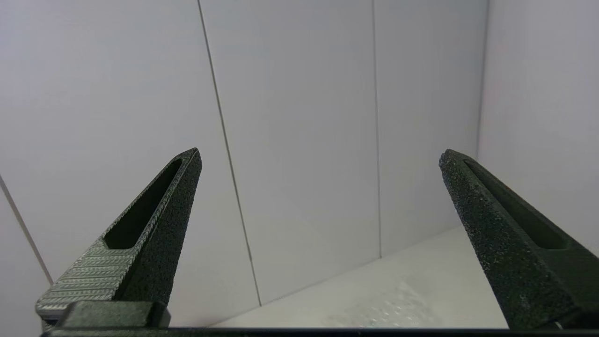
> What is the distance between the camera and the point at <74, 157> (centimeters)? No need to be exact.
56 cm.
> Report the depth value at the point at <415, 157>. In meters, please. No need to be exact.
0.88 m.
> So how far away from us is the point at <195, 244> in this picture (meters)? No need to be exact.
0.70 m.
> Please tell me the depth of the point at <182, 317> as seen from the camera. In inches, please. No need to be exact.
29 in.
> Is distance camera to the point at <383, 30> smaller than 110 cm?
Yes.
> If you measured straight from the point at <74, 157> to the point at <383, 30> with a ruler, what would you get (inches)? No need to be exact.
28 in.
